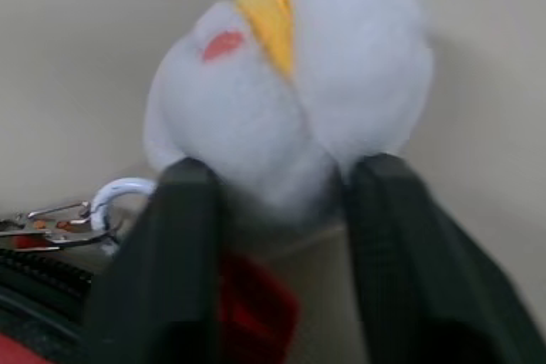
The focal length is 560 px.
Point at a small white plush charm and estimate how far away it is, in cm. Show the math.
Pixel: (290, 81)
Opposite edges: (211, 7), (361, 157)
Size in the image = √((361 − 211)² + (157 − 7)²) = 212 px
Physical size ≈ 3.5 cm
Depth = focal length × physical size ÷ size in the image = 560 × 3.5 ÷ 212 = 9.2 cm
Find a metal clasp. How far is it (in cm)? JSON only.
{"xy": [44, 226], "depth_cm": 11.6}
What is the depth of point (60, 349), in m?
0.091
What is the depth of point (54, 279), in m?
0.097
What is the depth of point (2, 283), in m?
0.095
